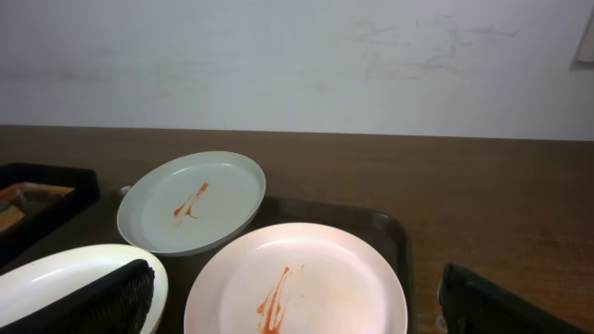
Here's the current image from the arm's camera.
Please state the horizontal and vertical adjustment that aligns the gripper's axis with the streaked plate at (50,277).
24.7 cm to the left; 15.7 cm down
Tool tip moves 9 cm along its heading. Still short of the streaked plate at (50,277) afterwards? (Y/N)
Y
